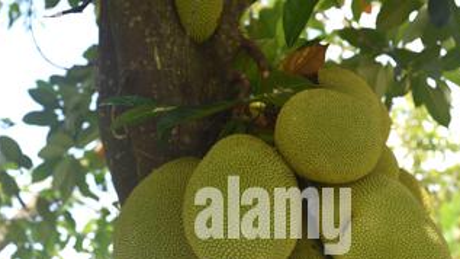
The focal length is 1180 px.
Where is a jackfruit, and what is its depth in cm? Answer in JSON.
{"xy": [232, 223], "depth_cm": 242.9}
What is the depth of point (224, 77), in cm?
271.8
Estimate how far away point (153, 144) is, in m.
2.66
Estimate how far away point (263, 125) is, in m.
2.73
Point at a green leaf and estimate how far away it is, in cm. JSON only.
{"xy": [190, 115], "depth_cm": 250.1}
